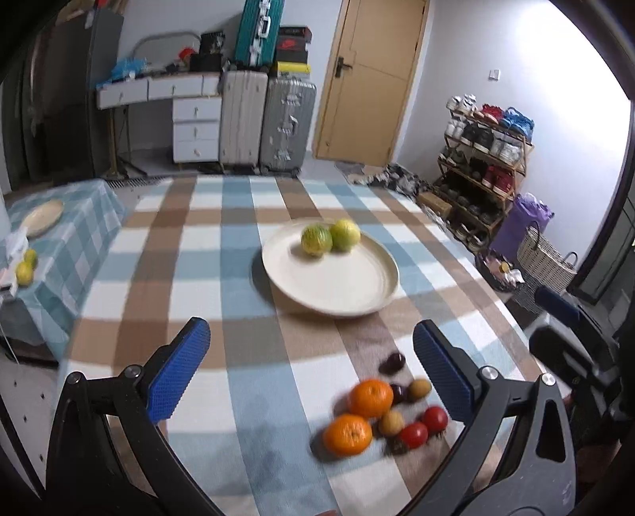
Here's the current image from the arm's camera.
Give the depth of the surface at <499, 337> relative to the camera. Reply in plain English.
Close to 0.302 m.

Tell me the distance from the viewpoint to the surface at <431, 209>. Reply in plain English.
That's 1.546 m.

Based on this photo, what's the distance between the surface at <350, 94> and the surface at <191, 224>? Reply in plain English.
Somewhere around 2.230 m.

Depth of the surface at <282, 325> from the viewer? Reply in plain English.
0.276 m, roughly.

distance camera the surface at <188, 80>
Reply in plain English.
It's about 1.194 m away.

How far apart are the surface at <431, 209> and the surface at <188, 80> in real space, point to point? Reply in plain English.
My estimate is 1.899 m.

